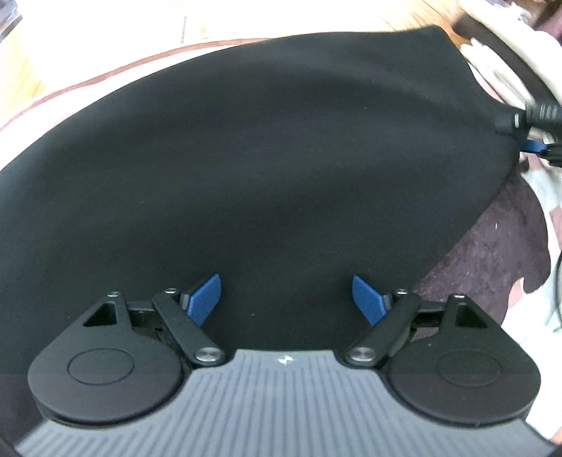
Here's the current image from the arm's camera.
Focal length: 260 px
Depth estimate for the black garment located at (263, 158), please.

16.0 cm

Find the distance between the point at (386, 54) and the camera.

19.5 cm

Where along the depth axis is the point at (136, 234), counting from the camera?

14.1 cm

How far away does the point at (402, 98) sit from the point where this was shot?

19.0 cm

